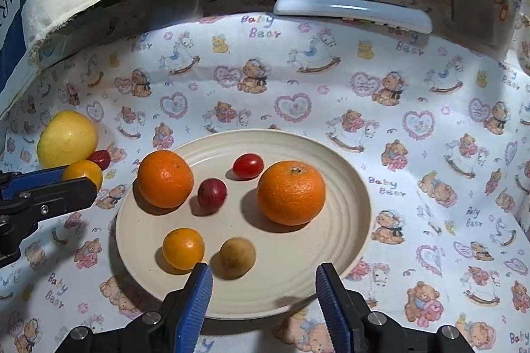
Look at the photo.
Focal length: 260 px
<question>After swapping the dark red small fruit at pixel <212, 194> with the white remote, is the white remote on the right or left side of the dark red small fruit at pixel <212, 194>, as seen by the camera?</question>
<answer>left</answer>
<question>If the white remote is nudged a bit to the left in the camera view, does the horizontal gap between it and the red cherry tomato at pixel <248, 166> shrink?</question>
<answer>yes</answer>
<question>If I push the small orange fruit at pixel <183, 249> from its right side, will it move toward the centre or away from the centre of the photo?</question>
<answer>away from the centre</answer>
